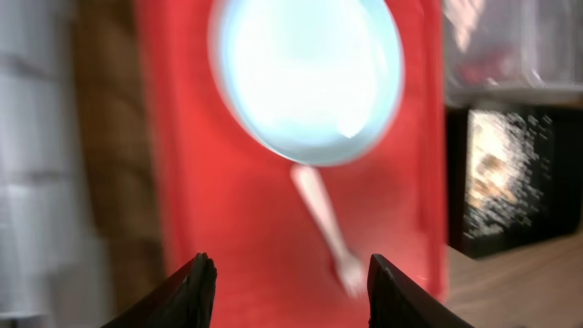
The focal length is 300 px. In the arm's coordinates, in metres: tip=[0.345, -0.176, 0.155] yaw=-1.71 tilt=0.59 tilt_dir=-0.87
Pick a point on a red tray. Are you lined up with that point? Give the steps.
Red tray: at (238, 218)
Going straight down, the gripper lands at: (210, 199)
Error right in the image ≈ 0.024 m
Error up in the image ≈ -0.018 m
Image right, in the arm's axes = (cos(yaw), sin(yaw)) = (cos(-1.71), sin(-1.71)) = (-0.139, -0.990)
Image up, in the arm's axes = (-sin(yaw), cos(yaw)) = (0.990, -0.139)
Move = error right × image right + error up × image up = 0.024 × (-0.139, -0.990) + (-0.018) × (0.990, -0.139) = (-0.021, -0.021) m
Goal = tip + move = (0.345, -0.176) + (-0.021, -0.021) = (0.324, -0.197) m
Distance to move = √((-0.021)² + (-0.021)²) = 0.030 m
Lined up (within 0.02 m)? 0.030 ≥ 0.02, so no
